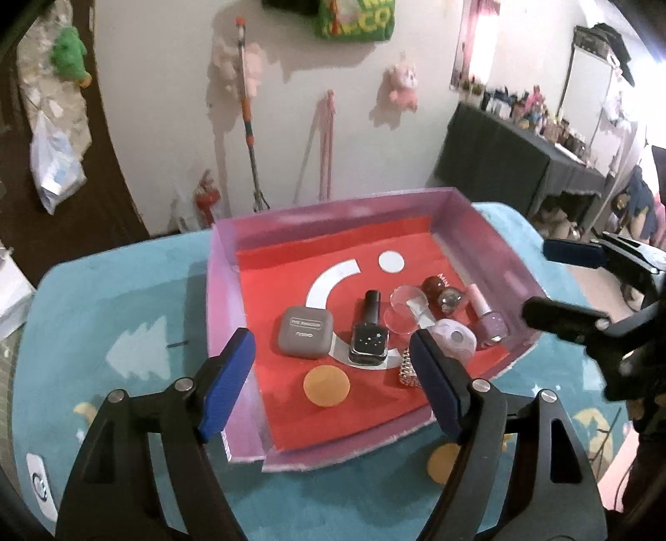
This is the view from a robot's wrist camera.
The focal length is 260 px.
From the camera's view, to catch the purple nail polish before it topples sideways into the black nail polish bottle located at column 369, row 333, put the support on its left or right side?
left
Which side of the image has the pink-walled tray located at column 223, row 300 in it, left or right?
left
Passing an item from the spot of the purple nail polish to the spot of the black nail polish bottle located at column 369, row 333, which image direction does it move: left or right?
left
